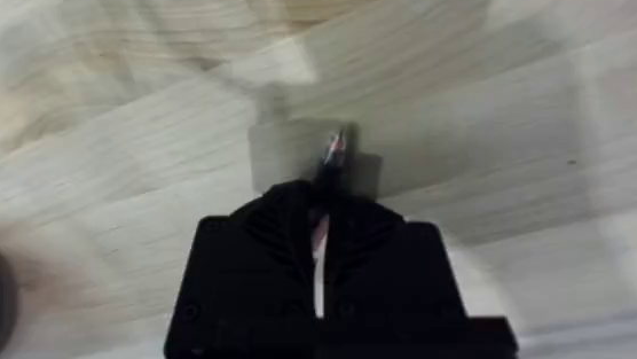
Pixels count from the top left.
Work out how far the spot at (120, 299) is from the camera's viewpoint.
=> The depth is 27.6 cm.
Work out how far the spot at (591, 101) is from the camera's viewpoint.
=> The depth is 17.0 cm.
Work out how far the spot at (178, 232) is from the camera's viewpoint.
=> The depth is 23.3 cm.
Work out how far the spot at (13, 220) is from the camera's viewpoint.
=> The depth is 23.7 cm.
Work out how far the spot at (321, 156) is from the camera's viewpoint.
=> The depth is 19.4 cm.
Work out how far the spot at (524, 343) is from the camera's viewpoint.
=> The depth is 27.0 cm.
